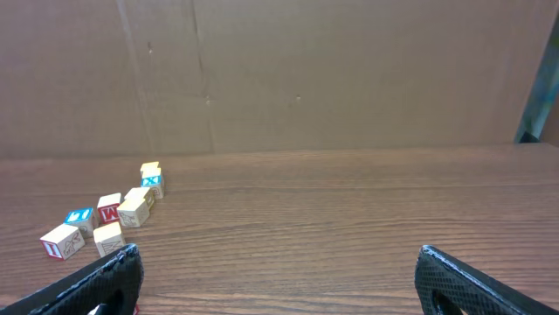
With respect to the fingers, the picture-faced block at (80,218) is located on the left.
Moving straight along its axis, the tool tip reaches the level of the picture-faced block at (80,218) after two hundred forty-four millimetres.
